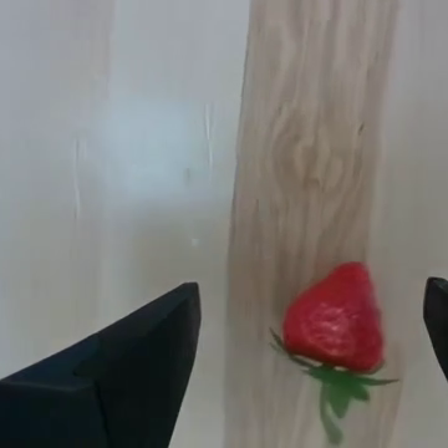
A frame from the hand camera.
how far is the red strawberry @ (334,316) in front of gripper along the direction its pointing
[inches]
Estimated 0.3 inches.
